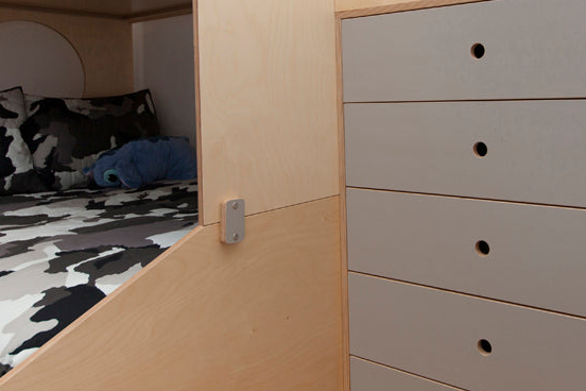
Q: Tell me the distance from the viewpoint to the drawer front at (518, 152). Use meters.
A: It's about 1.500 meters away.
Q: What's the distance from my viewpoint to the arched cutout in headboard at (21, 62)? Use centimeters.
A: Looks like 273.2 centimeters.
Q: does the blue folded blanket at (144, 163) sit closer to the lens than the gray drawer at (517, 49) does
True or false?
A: false
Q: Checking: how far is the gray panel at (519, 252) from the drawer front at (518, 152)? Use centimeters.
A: Estimated: 20.9 centimeters.
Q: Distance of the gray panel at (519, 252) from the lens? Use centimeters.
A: It's 149.5 centimeters away.
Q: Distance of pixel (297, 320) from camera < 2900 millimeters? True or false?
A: true
